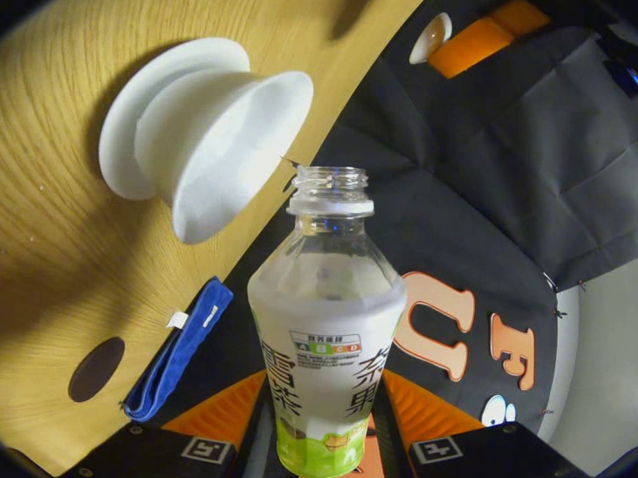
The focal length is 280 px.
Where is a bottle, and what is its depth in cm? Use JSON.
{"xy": [327, 321], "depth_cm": 7.8}
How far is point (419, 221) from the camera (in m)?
0.772
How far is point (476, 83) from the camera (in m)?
0.691
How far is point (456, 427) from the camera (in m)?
0.074
